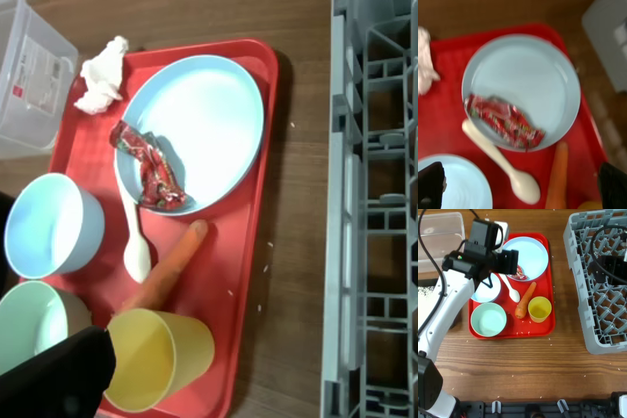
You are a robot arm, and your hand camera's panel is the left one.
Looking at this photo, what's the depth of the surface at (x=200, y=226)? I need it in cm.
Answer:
That's 38.4 centimetres.
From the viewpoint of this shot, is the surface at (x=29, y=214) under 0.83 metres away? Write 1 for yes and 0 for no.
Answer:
1
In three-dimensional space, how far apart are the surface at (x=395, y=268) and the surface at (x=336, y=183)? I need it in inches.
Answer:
They're about 4.4 inches apart.
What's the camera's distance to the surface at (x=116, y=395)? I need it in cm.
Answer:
Approximately 30.4 centimetres.
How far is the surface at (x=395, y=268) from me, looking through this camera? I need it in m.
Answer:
0.294 metres from the camera.
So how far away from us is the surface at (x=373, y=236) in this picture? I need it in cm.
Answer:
It's roughly 30.7 centimetres from the lens.
